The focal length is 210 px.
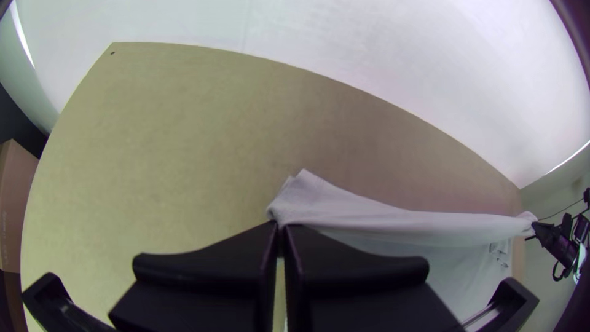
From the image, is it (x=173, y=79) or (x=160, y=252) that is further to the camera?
(x=173, y=79)

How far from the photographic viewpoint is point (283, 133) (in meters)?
0.204

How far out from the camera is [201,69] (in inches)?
8.34

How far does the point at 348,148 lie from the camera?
21.7 cm

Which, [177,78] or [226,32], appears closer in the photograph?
[177,78]

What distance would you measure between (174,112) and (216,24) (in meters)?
0.132

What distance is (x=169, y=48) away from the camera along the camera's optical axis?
215mm

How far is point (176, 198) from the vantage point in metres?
0.159

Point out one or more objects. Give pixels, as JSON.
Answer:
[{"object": "shirt", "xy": [369, 217]}]

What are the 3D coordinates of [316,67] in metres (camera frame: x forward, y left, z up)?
(0.261, -0.046, 0.135)

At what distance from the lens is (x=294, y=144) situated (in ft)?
0.664

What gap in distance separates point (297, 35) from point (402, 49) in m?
0.137

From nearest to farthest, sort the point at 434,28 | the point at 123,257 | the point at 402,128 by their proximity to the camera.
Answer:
the point at 123,257
the point at 434,28
the point at 402,128

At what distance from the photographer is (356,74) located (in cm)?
26.2

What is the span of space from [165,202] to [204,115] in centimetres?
9.0

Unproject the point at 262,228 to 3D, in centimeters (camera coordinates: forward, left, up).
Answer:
(8.9, 0.8, -2.6)

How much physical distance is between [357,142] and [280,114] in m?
0.090

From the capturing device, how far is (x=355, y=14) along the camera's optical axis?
18.4cm
